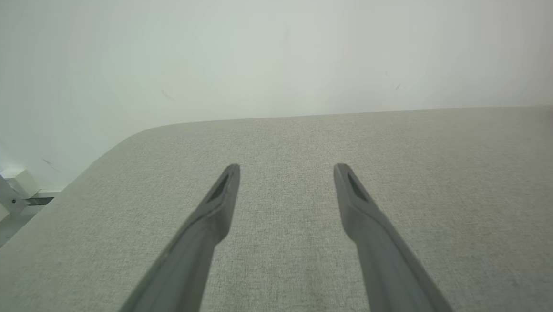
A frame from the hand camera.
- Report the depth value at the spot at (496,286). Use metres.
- 0.156 m
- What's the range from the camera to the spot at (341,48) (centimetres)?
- 54.6 cm
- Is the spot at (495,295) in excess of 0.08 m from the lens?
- yes
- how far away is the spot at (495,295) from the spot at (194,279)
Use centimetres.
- 21.4 cm
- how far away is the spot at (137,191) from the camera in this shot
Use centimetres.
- 28.6 cm
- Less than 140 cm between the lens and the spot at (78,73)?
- yes
